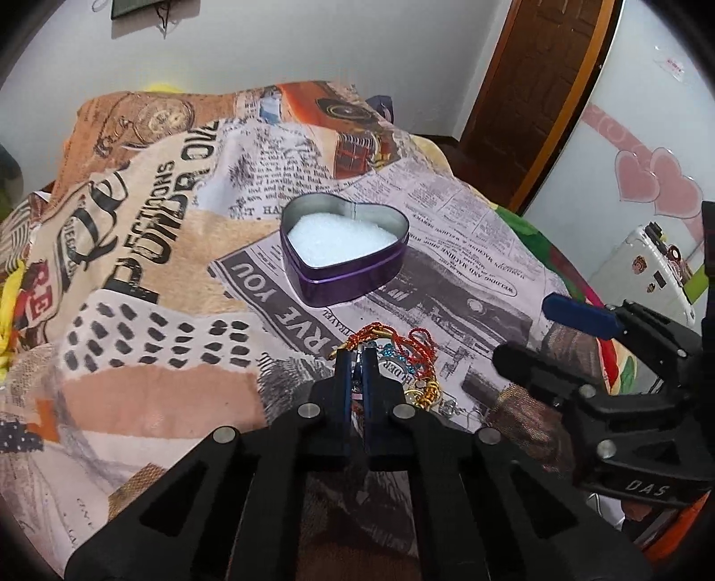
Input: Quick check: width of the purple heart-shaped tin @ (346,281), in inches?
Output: 3.5 inches
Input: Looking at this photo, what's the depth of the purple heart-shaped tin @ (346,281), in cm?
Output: 18.1 centimeters
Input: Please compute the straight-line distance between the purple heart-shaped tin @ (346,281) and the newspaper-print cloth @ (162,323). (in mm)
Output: 121 millimeters
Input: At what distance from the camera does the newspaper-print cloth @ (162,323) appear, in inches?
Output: 5.2 inches
